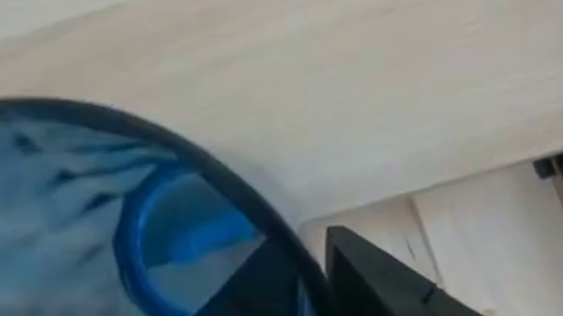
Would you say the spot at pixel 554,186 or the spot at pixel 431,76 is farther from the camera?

The spot at pixel 554,186.

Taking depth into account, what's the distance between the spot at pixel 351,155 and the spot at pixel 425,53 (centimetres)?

5.2 cm.

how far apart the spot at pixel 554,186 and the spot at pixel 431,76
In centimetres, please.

18.2 cm.

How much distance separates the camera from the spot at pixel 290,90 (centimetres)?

20.4 cm.

